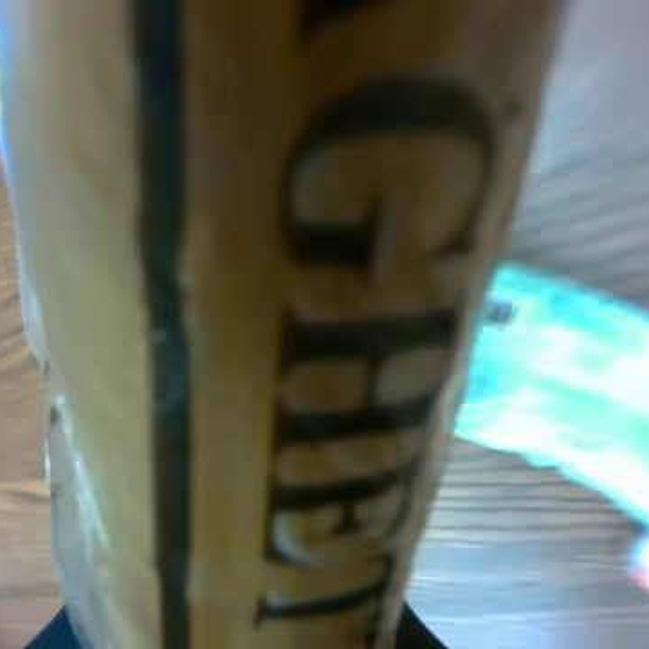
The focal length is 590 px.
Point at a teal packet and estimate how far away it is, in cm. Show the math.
Location: (610, 393)
Opposite edges: (593, 487), (647, 313)
Size in the image = √((647 - 593)² + (487 - 313)²) = 182 px
Real size ≈ 8.0 cm
Depth = focal length · real size / size in the image = 590 · 8.0 / 182 = 25.9 cm
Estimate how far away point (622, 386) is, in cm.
24.8
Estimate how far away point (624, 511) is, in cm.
25.6
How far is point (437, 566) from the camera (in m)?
0.290
